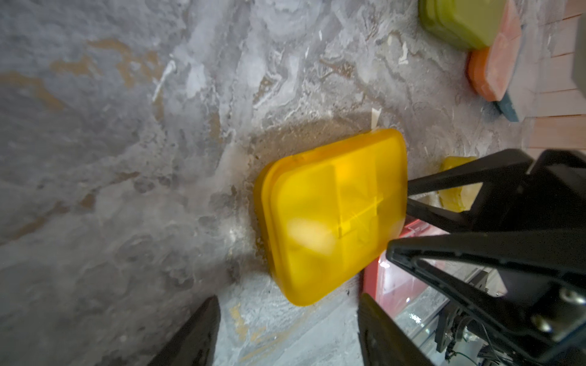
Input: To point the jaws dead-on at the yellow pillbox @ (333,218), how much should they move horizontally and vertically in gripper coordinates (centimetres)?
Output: Right 2.2 centimeters, up 3.1 centimeters.
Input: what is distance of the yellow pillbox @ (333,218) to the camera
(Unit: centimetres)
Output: 9.8 centimeters.
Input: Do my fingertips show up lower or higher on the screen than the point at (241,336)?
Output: Higher.
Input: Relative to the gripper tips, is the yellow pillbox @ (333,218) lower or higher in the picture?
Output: Higher.
